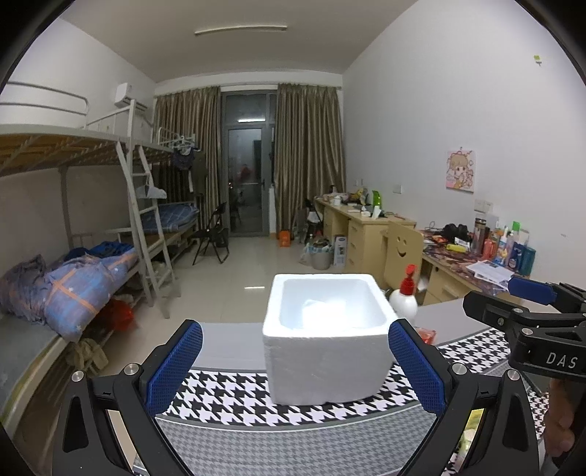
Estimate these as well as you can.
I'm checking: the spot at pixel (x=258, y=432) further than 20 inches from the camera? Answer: No
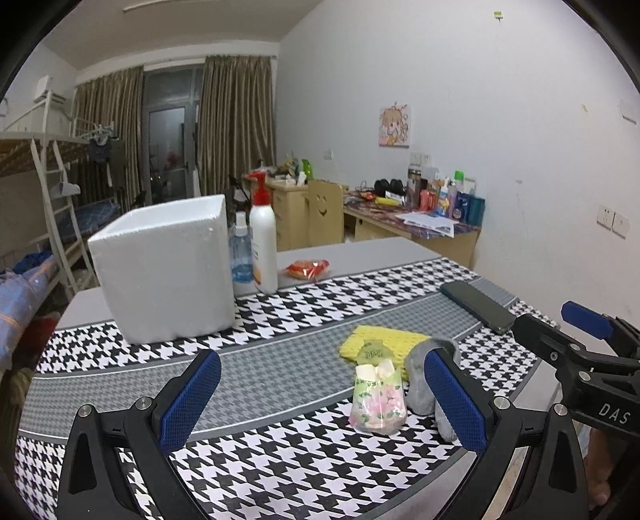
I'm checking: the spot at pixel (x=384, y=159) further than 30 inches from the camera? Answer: Yes
